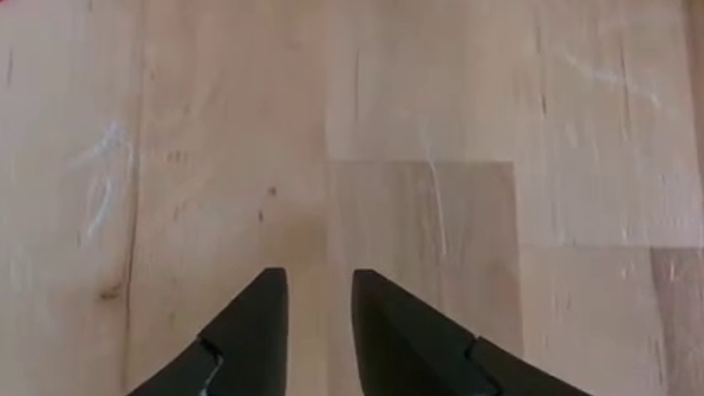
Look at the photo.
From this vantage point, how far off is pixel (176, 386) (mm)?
Depth: 59mm.
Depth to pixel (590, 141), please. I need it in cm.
It's roughly 13.6cm from the lens.
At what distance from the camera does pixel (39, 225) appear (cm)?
Estimated at 11.8cm.
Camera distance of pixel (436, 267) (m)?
The camera is 0.127m from pixel (436, 267).
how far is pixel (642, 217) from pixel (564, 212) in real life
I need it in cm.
1.8cm or so.
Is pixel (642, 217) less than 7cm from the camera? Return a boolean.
False
